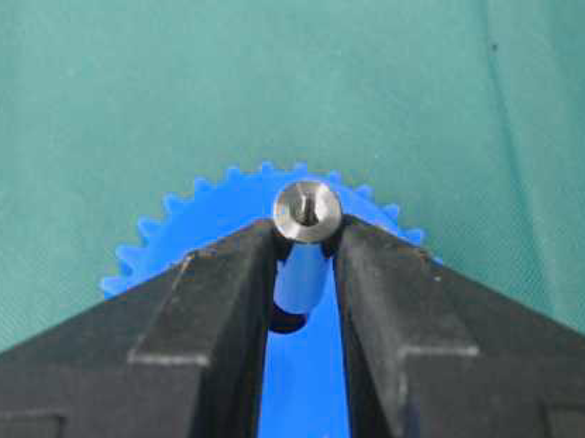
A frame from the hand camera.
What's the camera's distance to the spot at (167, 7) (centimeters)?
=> 29.0 centimeters
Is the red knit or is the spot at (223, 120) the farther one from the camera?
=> no red knit in view
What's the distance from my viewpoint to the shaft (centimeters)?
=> 15.8 centimeters
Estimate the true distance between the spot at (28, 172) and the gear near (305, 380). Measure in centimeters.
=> 11.1 centimeters
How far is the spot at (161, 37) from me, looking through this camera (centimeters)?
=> 28.5 centimeters
